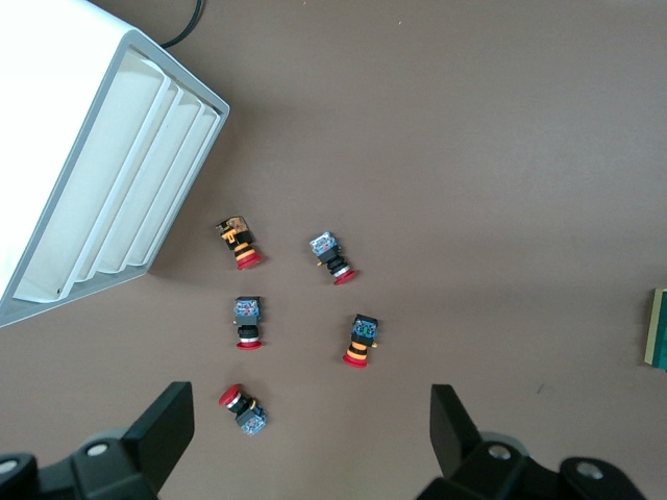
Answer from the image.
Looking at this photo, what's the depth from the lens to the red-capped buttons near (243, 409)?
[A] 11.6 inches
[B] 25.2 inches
B
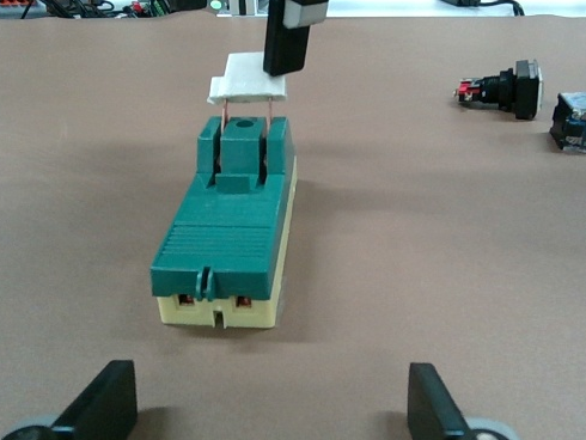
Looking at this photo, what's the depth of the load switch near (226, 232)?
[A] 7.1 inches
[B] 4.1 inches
A
